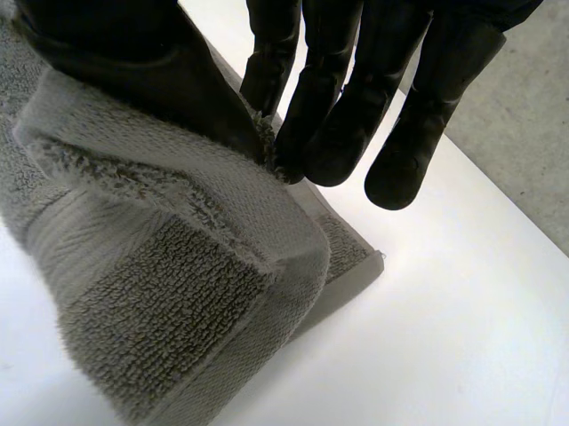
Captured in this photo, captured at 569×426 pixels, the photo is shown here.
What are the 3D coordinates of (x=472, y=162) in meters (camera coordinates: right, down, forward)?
(0.299, -0.074, 0.545)

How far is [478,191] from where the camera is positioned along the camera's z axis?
488 mm

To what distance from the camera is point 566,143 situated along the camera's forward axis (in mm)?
468

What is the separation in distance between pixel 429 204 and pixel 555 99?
25.3 centimetres

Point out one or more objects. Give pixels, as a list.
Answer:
- towel (169, 303)

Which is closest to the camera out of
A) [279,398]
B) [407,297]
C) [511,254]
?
[279,398]

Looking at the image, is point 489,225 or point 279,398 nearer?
point 279,398

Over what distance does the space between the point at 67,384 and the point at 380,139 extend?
15.89 inches

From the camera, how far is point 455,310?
0.298m

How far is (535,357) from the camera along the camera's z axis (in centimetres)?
31.3

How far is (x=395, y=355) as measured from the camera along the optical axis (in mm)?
238

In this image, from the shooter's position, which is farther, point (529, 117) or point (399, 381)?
point (529, 117)

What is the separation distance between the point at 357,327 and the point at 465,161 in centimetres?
40.5

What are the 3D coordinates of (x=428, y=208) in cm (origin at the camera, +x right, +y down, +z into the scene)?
(16.2, -0.2, 38.7)

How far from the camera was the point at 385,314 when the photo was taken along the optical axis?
0.257 meters

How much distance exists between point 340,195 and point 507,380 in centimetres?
20.2

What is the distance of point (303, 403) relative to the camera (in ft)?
0.622

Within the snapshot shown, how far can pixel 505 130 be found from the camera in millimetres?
511
